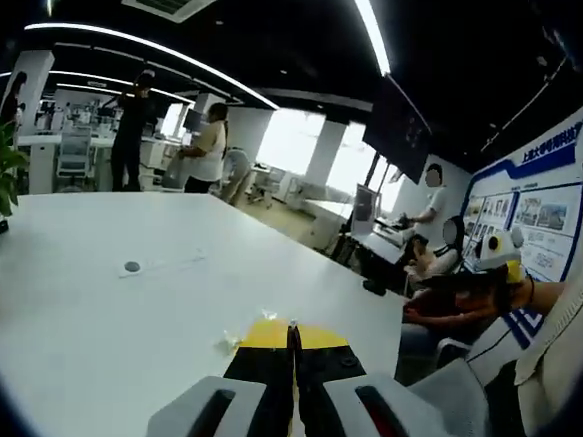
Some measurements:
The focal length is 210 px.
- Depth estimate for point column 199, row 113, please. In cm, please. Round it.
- 304 cm.
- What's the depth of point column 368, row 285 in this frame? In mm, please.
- 727 mm.
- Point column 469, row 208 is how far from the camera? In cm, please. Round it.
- 306 cm.
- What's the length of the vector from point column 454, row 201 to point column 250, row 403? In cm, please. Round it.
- 505 cm.
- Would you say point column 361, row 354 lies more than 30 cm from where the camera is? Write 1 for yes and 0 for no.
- 1
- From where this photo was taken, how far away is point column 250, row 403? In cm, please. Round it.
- 4 cm.
